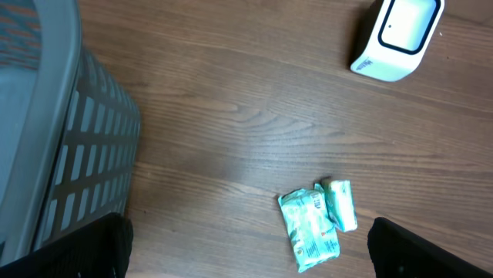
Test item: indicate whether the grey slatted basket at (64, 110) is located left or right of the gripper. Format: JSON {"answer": "left"}
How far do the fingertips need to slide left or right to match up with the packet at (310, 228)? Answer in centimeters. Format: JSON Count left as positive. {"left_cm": -9.7}
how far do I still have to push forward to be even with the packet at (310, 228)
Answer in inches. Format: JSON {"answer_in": 8.5}
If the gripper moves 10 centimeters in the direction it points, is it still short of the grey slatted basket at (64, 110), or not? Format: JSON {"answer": false}
